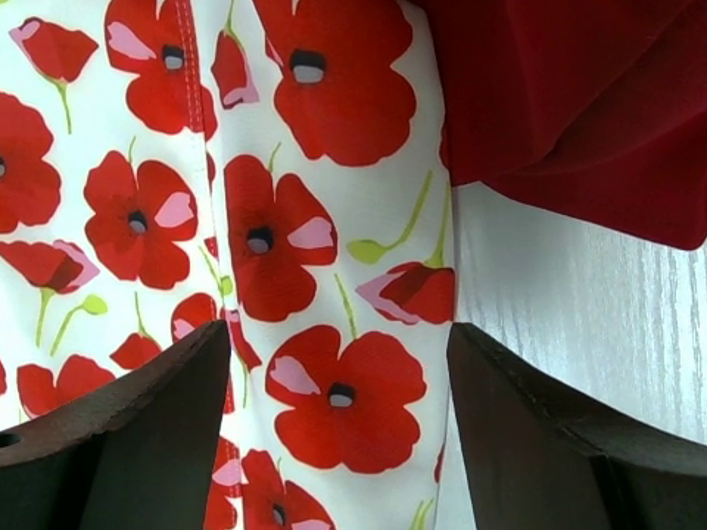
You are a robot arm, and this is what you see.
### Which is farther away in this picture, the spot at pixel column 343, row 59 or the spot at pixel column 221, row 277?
The farther one is the spot at pixel column 221, row 277.

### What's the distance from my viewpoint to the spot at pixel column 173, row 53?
The camera is 22.0 centimeters from the spot at pixel column 173, row 53.

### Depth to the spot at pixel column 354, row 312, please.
21.0 centimeters, roughly.

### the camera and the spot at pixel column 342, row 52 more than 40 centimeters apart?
no

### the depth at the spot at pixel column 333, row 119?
Somewhere near 17.4 centimeters.

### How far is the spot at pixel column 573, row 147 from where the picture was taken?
About 15.2 centimeters.

